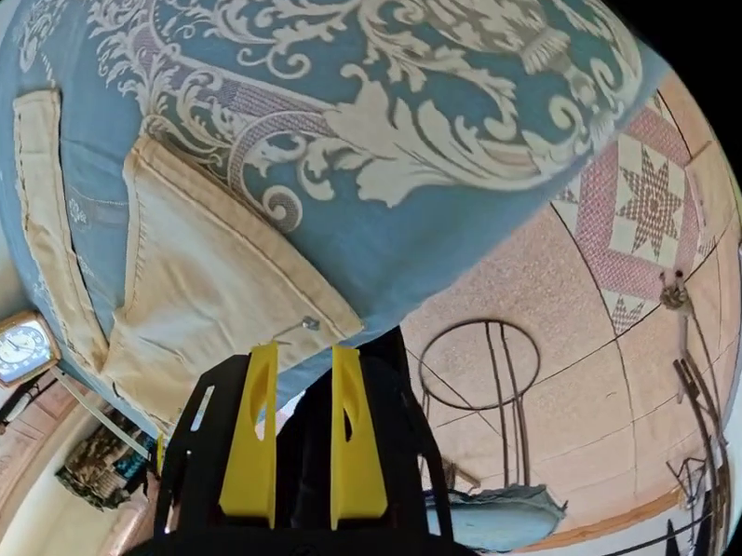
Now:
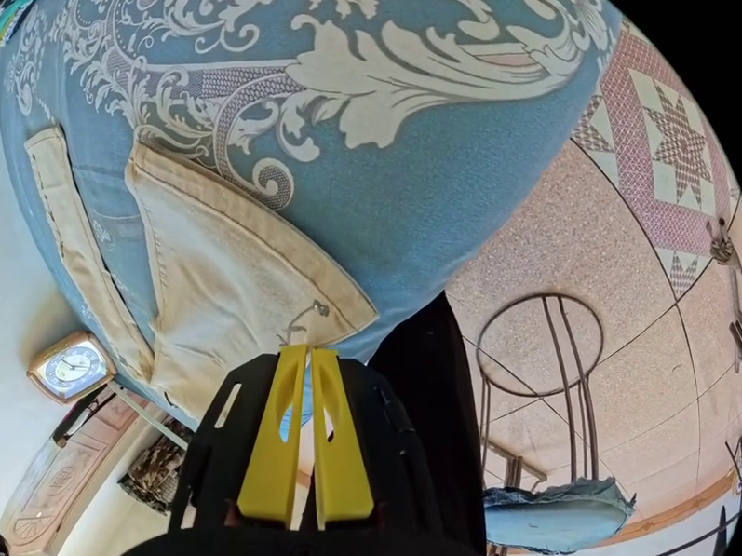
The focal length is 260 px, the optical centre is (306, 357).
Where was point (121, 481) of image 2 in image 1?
[58, 473]
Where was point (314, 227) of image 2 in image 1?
[311, 256]
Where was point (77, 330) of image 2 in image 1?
[26, 308]
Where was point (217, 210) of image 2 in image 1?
[221, 221]
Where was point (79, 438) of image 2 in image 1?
[17, 425]
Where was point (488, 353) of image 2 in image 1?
[429, 367]
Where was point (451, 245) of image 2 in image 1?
[425, 289]
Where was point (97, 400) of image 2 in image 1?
[38, 385]
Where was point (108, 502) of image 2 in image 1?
[45, 495]
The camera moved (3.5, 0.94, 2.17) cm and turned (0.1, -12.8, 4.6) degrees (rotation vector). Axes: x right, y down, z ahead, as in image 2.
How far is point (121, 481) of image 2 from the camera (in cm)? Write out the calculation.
Same point in image 1: (58, 473)
Lens distortion: too large to triangulate
Depth by eye ≈ 191.1 cm
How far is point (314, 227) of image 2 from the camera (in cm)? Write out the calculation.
Same point in image 1: (311, 256)
Lens distortion: too large to triangulate
Depth by eye ≈ 16.5 cm
